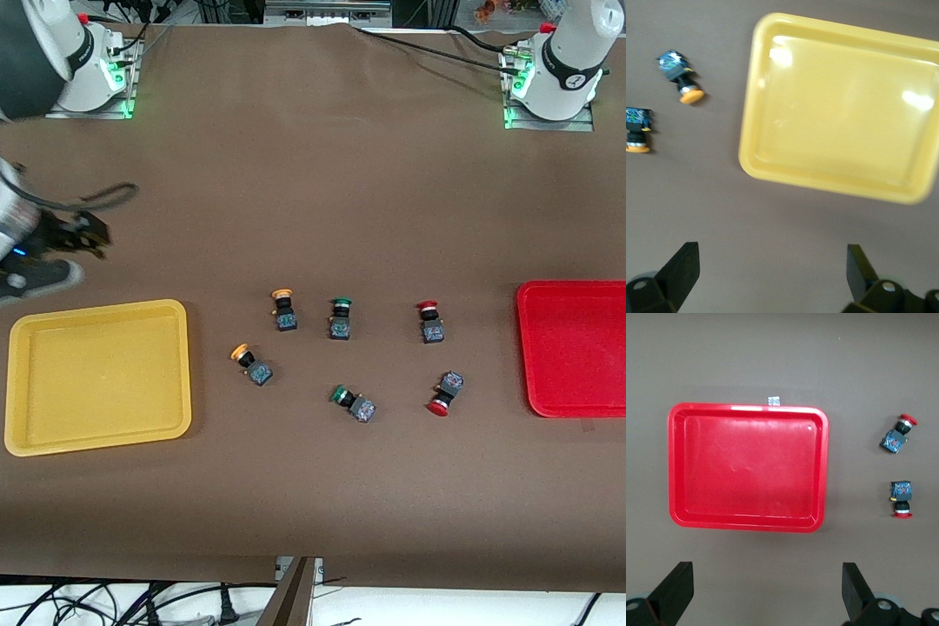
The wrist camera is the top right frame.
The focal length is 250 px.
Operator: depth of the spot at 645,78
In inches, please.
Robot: 17.3
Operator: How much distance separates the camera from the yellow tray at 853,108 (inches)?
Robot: 16.9
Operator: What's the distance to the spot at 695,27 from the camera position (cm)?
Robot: 41.9
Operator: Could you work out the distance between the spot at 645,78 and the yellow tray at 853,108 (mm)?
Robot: 361
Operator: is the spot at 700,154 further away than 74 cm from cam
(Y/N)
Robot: N
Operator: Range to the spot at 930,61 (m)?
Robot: 0.405
